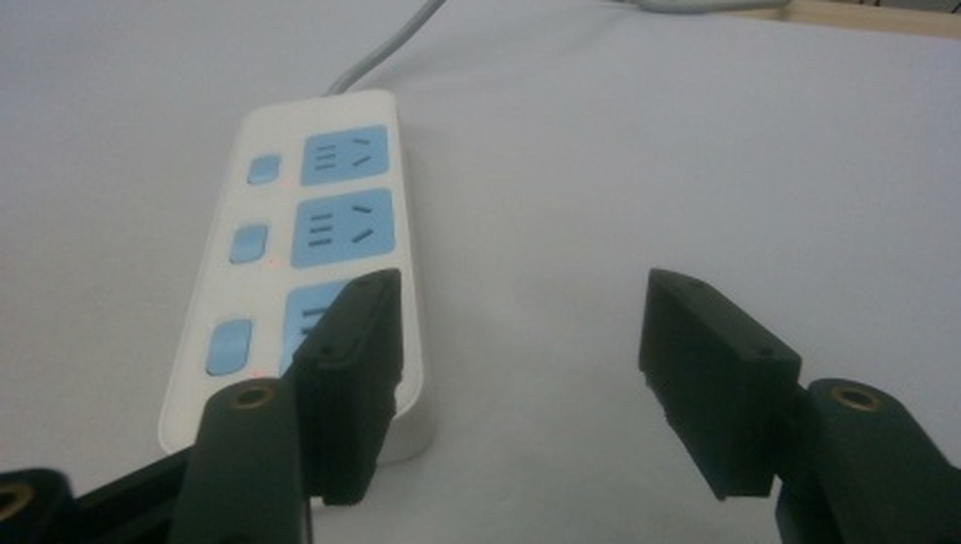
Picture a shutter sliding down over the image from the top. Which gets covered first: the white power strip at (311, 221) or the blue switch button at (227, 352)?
The white power strip
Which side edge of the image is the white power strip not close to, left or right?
Right
